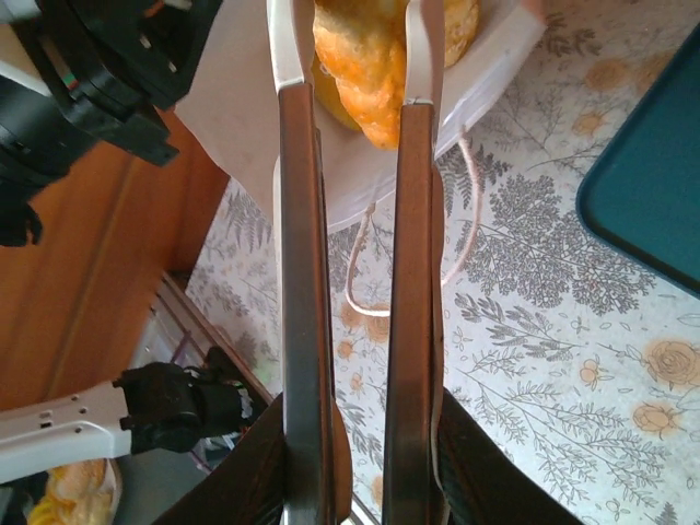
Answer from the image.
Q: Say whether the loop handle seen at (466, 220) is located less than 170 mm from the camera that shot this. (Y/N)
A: N.
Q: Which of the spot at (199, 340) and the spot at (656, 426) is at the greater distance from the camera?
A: spot at (199, 340)
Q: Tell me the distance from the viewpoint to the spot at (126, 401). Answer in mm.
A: 426
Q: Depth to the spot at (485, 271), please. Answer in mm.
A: 368
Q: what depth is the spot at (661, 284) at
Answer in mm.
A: 285
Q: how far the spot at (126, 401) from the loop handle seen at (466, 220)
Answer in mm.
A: 379
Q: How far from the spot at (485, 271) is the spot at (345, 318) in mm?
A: 165
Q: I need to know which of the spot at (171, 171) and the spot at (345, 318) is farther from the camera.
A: spot at (171, 171)
